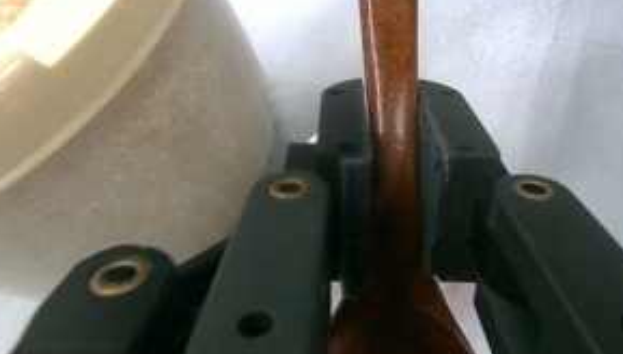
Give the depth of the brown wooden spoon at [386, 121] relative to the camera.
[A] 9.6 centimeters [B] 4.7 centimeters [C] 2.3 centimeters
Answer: A
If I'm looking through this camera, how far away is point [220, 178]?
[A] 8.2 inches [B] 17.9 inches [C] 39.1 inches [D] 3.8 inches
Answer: A
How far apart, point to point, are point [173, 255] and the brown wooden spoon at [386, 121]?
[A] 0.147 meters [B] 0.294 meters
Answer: A
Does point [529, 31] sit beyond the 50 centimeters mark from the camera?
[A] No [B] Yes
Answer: A
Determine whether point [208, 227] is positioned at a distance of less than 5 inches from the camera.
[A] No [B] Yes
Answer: A
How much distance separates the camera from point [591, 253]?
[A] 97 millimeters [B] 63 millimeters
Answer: B
